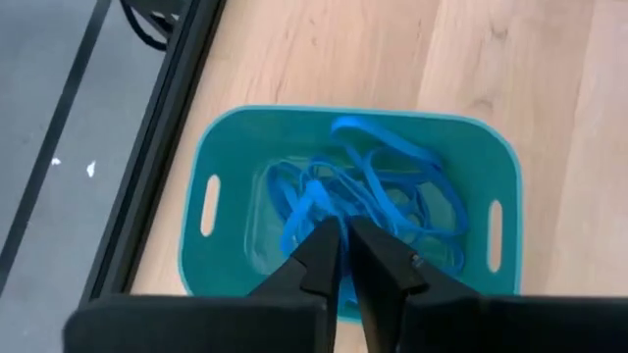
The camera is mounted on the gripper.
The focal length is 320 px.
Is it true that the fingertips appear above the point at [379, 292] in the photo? yes
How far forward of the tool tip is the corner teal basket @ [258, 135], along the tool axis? 0.083 m
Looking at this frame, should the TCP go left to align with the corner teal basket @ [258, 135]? yes
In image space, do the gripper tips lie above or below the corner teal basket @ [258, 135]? below
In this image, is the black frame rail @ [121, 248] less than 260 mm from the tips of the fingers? yes
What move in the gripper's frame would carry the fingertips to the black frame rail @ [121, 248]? 0.140 m left, 0.059 m down and 0.083 m forward
